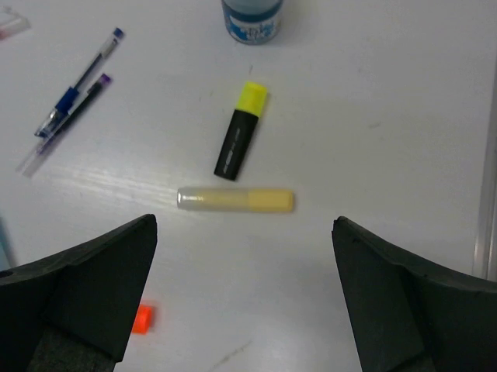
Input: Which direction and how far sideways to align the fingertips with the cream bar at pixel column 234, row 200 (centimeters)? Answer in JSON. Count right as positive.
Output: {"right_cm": -1.6}
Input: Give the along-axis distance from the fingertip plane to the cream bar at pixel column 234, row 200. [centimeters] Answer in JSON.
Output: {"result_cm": 10.5}
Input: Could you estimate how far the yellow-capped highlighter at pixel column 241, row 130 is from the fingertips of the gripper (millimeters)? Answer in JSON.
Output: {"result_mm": 183}
